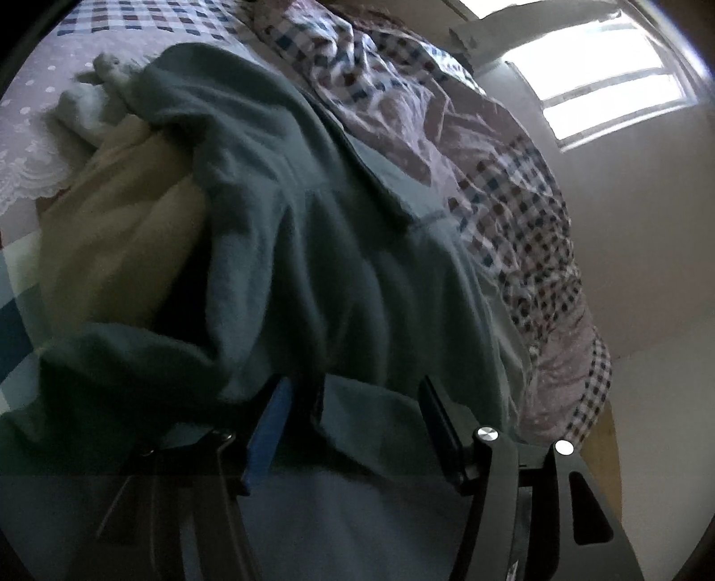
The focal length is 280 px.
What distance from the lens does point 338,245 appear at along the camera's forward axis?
0.12m

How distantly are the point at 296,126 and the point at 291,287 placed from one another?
79mm

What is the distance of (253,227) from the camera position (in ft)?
0.23

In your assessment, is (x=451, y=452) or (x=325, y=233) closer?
(x=451, y=452)

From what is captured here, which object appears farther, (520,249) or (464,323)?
(520,249)

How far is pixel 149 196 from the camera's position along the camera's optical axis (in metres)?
0.07

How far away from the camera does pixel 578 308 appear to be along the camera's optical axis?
70.7 cm

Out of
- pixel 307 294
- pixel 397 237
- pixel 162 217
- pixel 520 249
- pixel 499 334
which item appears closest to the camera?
pixel 162 217

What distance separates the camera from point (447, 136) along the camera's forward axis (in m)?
0.47

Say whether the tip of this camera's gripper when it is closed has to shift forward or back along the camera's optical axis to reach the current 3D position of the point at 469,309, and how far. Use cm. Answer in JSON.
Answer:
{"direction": "forward", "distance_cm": 4.7}

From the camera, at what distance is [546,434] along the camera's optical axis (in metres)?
0.58

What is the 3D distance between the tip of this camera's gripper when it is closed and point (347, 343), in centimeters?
1.9

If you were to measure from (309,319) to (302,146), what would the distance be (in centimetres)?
7.8

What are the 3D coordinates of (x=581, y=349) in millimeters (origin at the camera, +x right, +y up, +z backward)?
(746, -129, -659)

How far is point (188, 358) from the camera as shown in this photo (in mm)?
61

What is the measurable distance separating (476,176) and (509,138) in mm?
204

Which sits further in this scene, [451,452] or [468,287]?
[468,287]

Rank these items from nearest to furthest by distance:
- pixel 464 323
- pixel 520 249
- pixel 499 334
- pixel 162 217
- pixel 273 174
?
1. pixel 162 217
2. pixel 273 174
3. pixel 464 323
4. pixel 499 334
5. pixel 520 249

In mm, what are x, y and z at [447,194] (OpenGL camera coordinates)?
(163, 197, -421)

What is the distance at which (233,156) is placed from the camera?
2.81 inches

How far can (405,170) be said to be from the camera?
1.186 feet

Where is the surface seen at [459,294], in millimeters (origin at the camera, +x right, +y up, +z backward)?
(71, 10, -174)

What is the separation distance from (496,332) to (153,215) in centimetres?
53.9

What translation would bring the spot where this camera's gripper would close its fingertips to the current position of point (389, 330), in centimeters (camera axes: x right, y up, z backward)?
(2.0, 2.4, -1.4)

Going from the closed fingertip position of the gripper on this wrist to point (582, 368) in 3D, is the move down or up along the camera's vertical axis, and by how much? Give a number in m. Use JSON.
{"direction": "down", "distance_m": 0.151}

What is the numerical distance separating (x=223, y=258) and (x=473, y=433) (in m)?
0.09

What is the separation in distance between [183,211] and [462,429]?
10.6 centimetres
